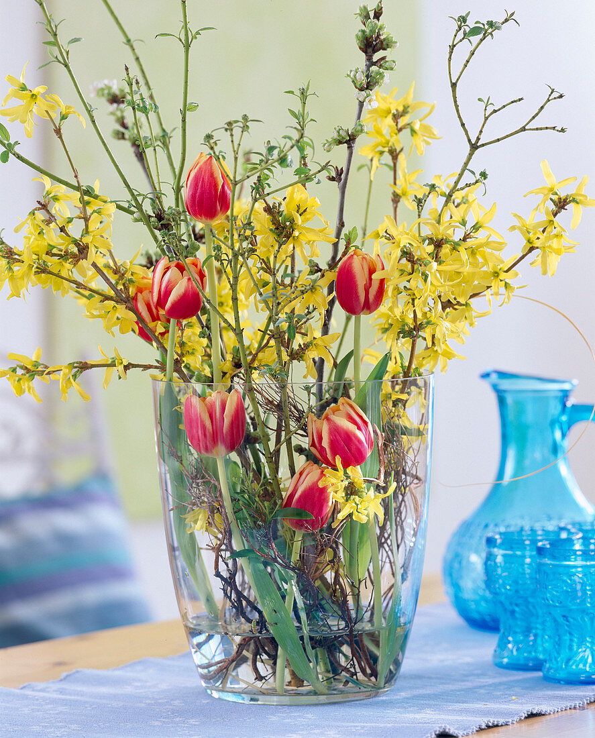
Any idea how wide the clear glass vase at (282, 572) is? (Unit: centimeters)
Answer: I'd put it at 18.7 centimeters.
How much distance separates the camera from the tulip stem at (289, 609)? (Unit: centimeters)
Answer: I'd estimate 94.5 centimeters.
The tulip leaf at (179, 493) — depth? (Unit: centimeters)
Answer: Around 98.8 centimeters.
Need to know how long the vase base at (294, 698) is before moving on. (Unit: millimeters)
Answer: Approximately 133 millimeters.
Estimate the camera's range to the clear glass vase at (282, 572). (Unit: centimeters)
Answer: 94.6 centimeters, roughly.
